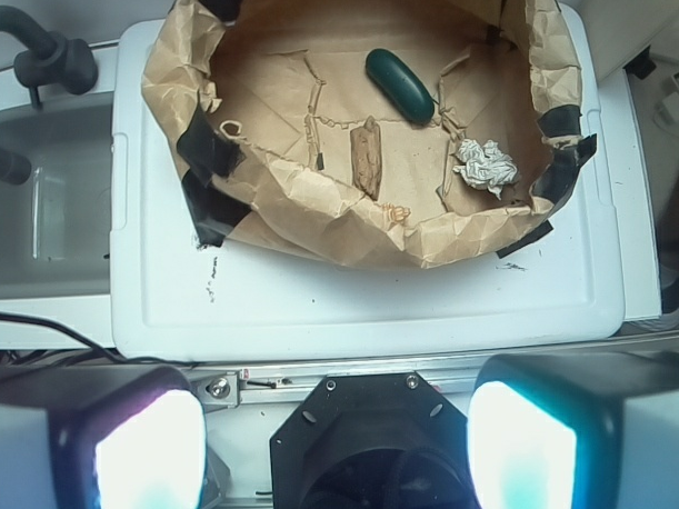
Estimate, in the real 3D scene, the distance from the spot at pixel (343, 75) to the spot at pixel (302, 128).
2.3in

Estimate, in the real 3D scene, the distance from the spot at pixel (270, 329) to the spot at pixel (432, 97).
9.0in

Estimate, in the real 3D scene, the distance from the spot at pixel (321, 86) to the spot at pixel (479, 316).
8.9in

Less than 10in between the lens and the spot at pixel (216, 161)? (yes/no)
yes

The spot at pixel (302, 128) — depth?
11.7in

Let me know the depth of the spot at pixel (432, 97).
11.9in

